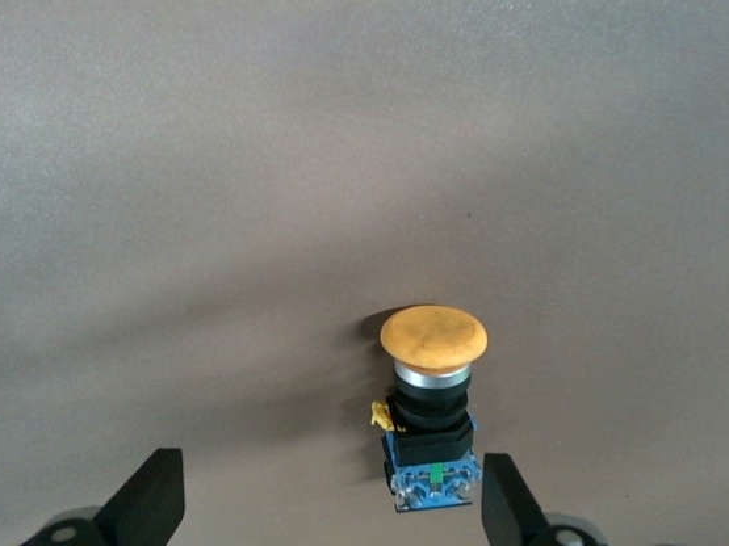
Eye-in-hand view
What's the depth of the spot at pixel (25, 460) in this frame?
204 mm
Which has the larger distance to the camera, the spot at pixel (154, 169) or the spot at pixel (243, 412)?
The spot at pixel (243, 412)
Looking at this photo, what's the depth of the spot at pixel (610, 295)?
211 mm
